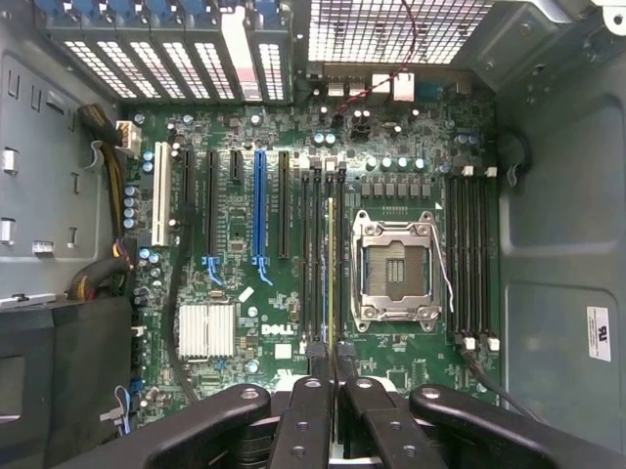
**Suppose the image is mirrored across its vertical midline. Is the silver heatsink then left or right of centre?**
right

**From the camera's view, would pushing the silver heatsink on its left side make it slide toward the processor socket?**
yes

